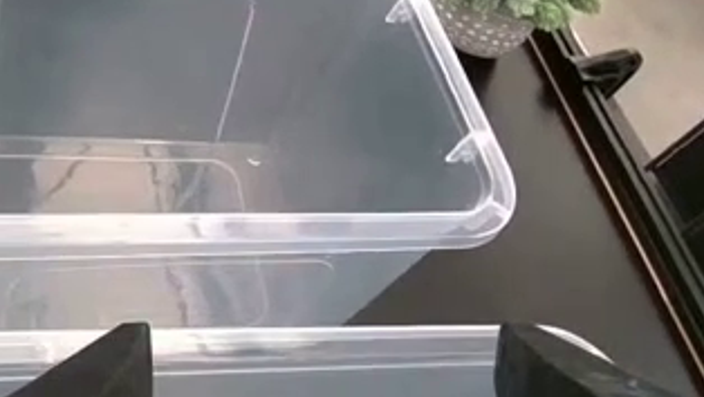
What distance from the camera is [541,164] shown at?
0.56 meters

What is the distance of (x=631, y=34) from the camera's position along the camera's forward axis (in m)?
2.60

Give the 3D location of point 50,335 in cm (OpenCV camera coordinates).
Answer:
(-8.2, 3.7, 18.6)

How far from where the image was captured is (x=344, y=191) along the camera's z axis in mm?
385

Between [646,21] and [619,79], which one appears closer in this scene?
[619,79]

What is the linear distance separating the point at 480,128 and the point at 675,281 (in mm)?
285

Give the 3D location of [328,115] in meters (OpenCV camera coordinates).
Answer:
(-0.014, -0.045, 0.398)

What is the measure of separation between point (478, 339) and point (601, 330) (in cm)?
26.6

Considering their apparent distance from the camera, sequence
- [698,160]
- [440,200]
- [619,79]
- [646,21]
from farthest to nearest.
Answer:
[646,21] > [698,160] > [619,79] > [440,200]

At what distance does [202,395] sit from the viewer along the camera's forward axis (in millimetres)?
217

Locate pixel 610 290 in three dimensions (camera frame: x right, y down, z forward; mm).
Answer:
(169, 62, 509)

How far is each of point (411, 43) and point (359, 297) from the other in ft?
0.40

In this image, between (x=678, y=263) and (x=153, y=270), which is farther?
(x=678, y=263)

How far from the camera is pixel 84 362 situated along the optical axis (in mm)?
85

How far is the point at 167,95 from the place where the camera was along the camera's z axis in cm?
39.2

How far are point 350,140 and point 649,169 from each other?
31.1 cm

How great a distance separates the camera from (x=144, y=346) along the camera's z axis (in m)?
0.10

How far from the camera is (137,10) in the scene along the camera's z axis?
1.146ft

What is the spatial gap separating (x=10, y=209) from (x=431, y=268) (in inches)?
9.89

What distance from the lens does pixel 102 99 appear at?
1.254ft

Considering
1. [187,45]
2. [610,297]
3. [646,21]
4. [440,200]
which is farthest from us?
[646,21]

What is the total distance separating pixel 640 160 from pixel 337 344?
43.8 centimetres
